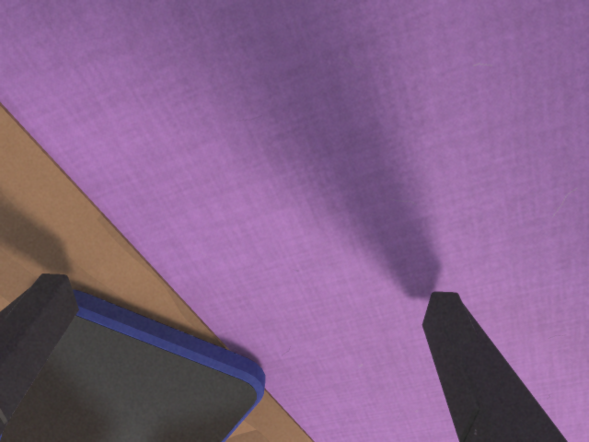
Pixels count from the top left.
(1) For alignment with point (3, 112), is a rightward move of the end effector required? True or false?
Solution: False.
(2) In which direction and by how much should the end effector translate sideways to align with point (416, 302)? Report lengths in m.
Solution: Should be 0.046 meters right.
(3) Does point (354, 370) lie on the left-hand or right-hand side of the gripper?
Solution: Right, I think.
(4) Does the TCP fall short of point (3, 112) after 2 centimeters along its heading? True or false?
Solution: False.
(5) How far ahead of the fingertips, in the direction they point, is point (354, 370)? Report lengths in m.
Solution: 0.007 meters in the pointing direction.
